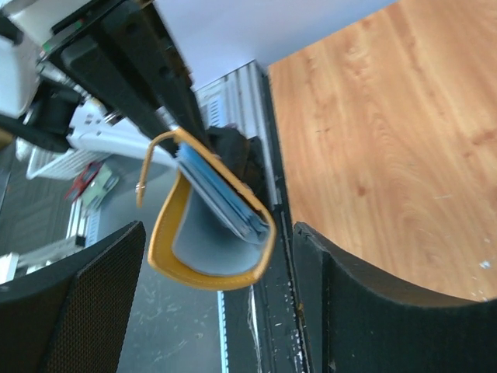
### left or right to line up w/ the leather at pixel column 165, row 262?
left

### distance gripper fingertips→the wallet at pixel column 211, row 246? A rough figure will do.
about 3 centimeters

